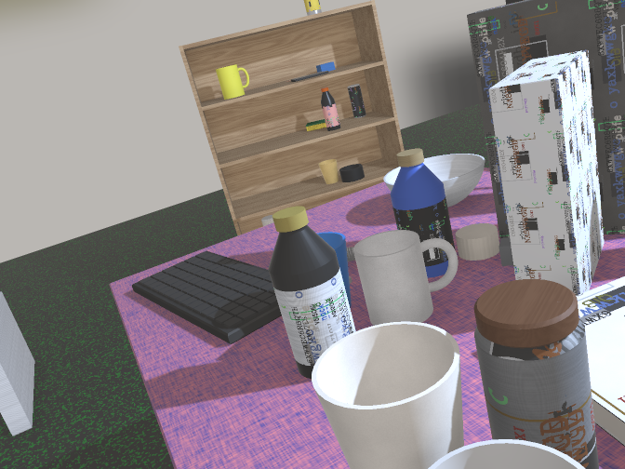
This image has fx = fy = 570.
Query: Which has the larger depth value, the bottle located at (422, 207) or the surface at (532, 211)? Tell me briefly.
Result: The farther one is the bottle located at (422, 207).
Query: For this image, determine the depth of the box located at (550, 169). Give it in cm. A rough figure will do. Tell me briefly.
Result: Estimated at 49cm.
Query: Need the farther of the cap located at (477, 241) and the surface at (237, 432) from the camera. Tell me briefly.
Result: The cap located at (477, 241) is further.
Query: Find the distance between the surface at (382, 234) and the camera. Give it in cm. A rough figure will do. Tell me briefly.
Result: It's roughly 62cm from the lens.
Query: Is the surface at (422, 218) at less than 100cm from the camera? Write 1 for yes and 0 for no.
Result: 1
